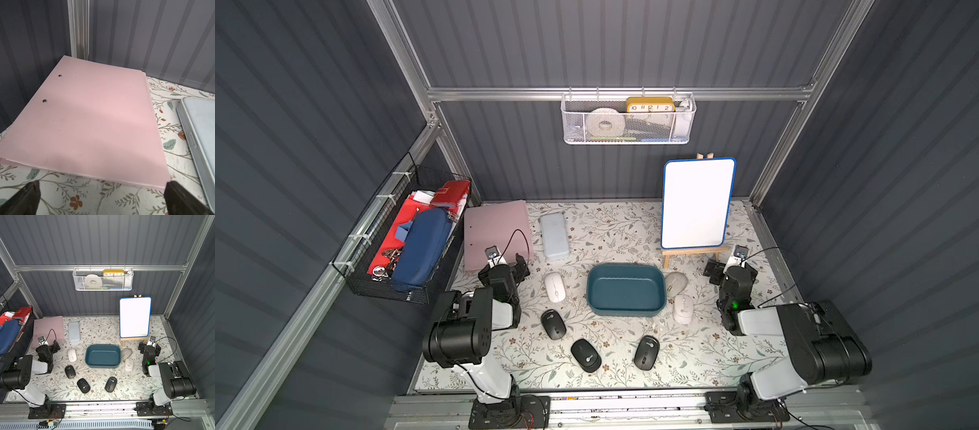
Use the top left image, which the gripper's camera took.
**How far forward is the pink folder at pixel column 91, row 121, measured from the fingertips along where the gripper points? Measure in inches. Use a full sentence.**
The approach depth from the fingertips to the pink folder at pixel column 91, row 121 is about 5.4 inches.

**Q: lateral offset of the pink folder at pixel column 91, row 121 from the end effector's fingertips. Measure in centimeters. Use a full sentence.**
For the fingers to line up with the pink folder at pixel column 91, row 121, the hand should shift 1.5 centimeters left.

